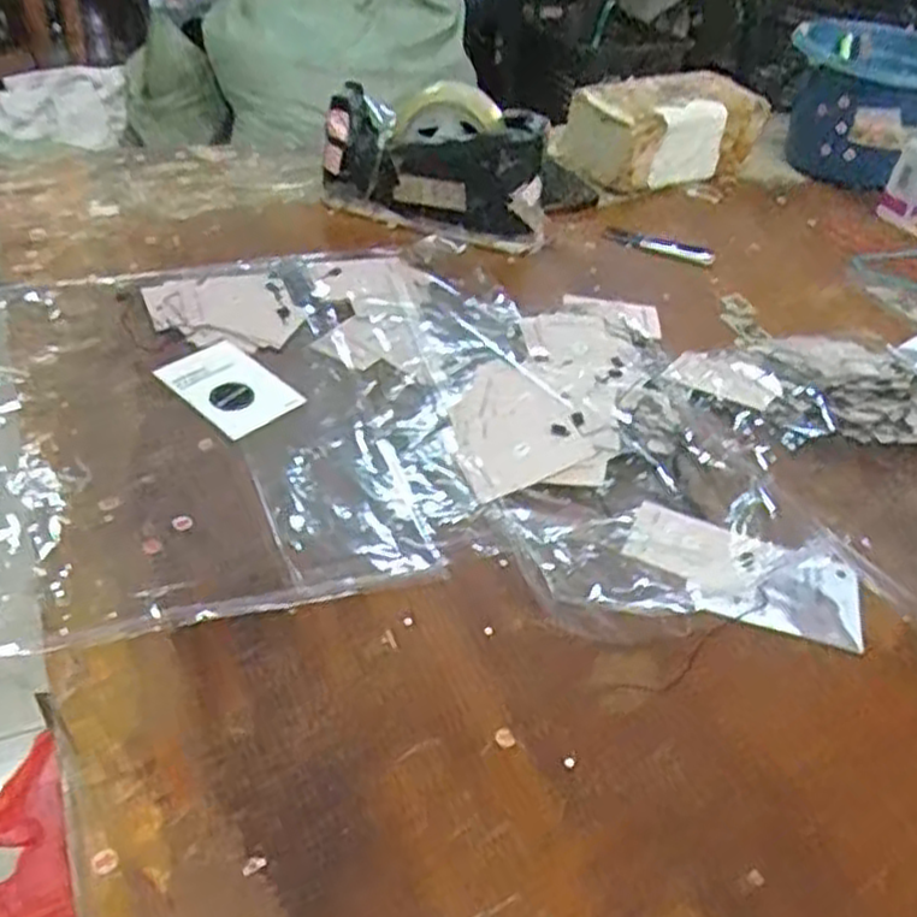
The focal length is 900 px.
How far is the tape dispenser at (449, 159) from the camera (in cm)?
81.5
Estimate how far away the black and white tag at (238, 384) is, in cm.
62.7
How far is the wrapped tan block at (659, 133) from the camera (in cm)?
95.2
